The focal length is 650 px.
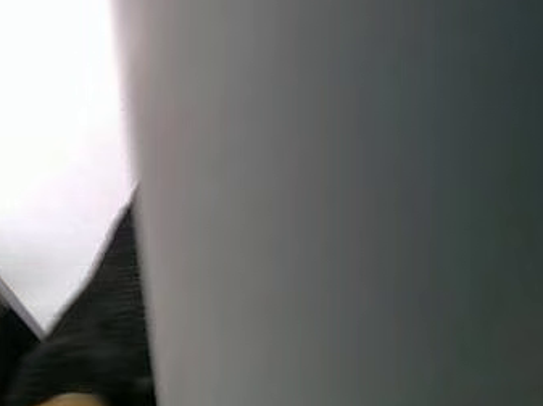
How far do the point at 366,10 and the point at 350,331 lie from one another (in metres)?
0.026

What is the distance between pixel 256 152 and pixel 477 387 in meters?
0.027

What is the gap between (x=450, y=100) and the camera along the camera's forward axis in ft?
0.141

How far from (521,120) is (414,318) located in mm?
18

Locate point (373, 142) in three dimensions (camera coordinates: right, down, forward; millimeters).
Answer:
(7, -4, 45)

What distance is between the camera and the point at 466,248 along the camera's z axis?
0.159 ft

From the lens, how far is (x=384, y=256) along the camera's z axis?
4.9 centimetres

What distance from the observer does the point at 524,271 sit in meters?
0.050

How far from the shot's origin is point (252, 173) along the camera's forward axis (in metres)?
0.050

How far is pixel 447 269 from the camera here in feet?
0.162

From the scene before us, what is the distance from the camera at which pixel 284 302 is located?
0.055 meters

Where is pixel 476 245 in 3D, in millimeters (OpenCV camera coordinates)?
(15, 3, 48)

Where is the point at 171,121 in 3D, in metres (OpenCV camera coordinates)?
(-0.008, -0.007, 0.054)

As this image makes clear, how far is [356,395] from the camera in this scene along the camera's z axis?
5.7 centimetres

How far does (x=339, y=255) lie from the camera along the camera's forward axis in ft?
0.166

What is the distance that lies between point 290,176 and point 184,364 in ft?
0.087
